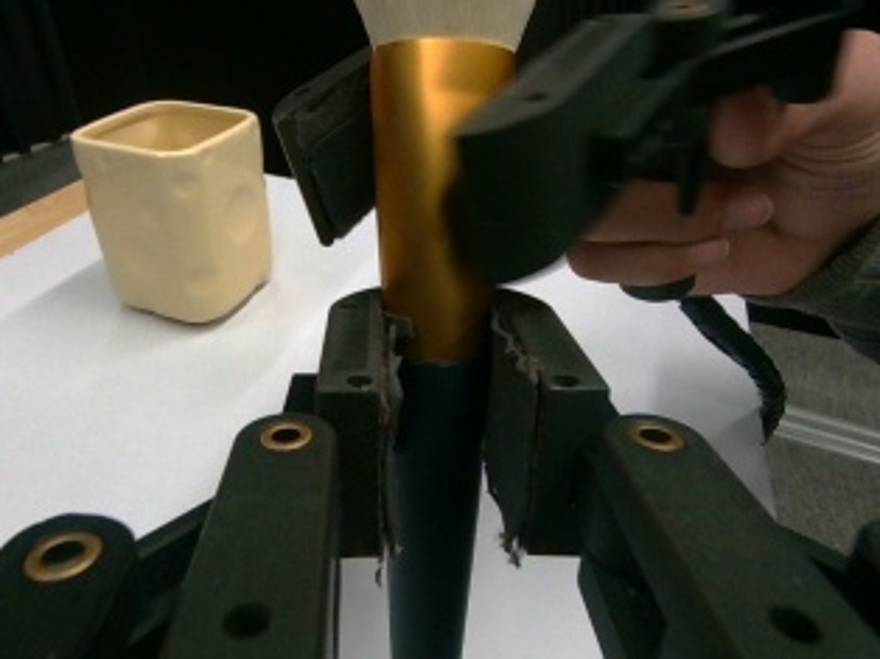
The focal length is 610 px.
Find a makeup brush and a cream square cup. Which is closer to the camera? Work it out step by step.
Makeup brush: at (447, 29), depth ≈ 8.2 cm
Cream square cup: at (169, 155), depth ≈ 30.5 cm
Depths: 8.2 < 30.5
Answer: makeup brush
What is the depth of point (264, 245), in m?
0.389
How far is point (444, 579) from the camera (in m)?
0.095
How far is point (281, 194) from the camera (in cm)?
53.8
